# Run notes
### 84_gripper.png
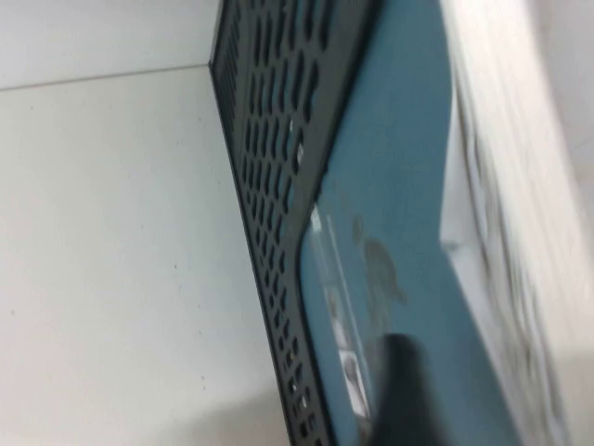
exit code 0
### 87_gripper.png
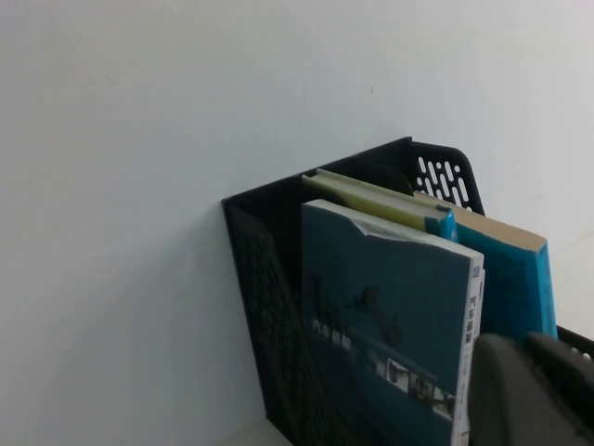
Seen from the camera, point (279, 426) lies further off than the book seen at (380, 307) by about 161 mm.
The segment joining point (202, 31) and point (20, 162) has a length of 187 mm.
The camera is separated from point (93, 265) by 484 mm.
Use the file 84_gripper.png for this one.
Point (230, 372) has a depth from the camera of 370 mm.
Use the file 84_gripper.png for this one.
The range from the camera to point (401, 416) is 77 mm.
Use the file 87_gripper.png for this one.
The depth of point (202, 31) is 490 mm.
